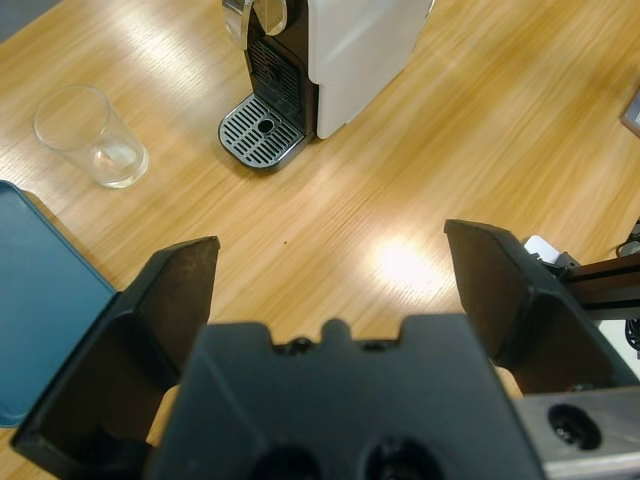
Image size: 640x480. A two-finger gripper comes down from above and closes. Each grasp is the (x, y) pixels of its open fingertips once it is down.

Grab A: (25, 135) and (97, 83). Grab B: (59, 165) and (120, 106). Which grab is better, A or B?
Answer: B

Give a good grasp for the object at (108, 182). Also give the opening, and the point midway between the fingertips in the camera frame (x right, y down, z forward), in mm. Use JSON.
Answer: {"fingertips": [[55, 165], [125, 107]], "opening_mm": 90, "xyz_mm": [-241, -126, 299]}

